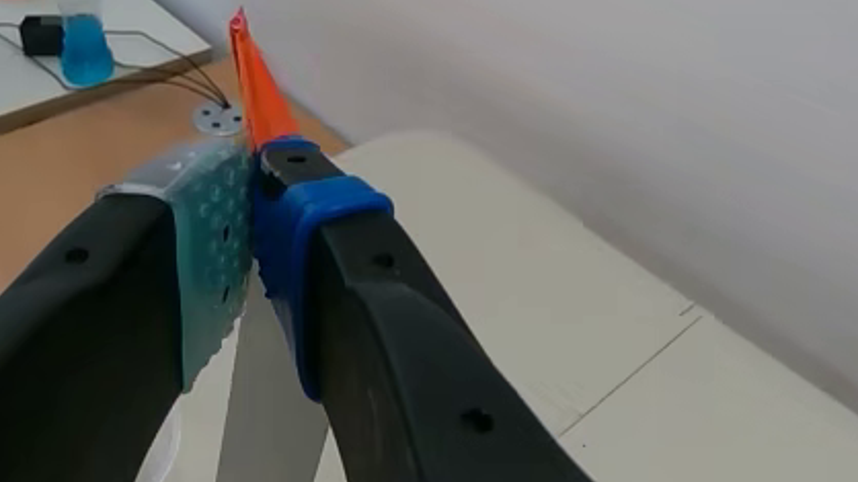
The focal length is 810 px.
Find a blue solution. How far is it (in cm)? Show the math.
Pixel: (85, 60)
Edge pixels: (88, 15), (88, 85)
Apparent size = 85 - 15 = 70 px
Real size ≈ 9.2 cm
Distance from the camera = focal length · real size / apparent size = 810 · 9.2 / 70 = 106.5 cm
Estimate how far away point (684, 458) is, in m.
0.46
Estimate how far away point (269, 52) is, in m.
1.10
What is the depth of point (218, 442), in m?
0.45
